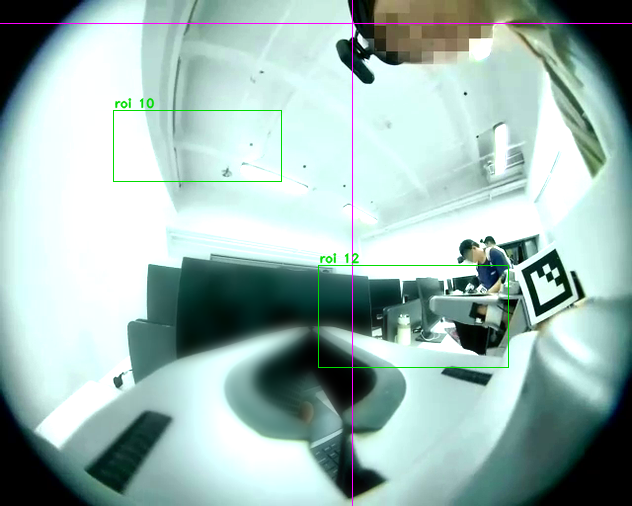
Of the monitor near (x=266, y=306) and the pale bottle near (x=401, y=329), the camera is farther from the pale bottle.
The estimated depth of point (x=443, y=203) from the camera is 3.0 m.
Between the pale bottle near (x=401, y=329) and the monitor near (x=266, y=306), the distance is 0.9 m.
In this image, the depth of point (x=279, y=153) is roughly 2.4 m.
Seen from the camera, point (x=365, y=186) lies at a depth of 3.3 m.
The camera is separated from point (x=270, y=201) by 3.6 m.
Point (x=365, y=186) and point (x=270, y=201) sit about 2.4 m from each other.
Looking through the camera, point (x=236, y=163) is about 2.4 m away.
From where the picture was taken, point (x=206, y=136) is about 1.8 m away.
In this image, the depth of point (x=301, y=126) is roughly 1.9 m.
